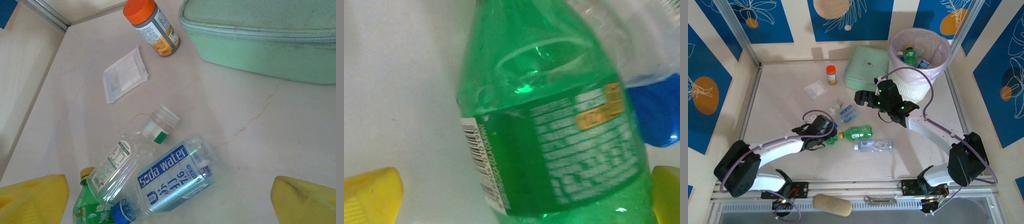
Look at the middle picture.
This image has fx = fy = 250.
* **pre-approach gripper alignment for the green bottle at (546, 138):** 1 cm to the right, then 3 cm up
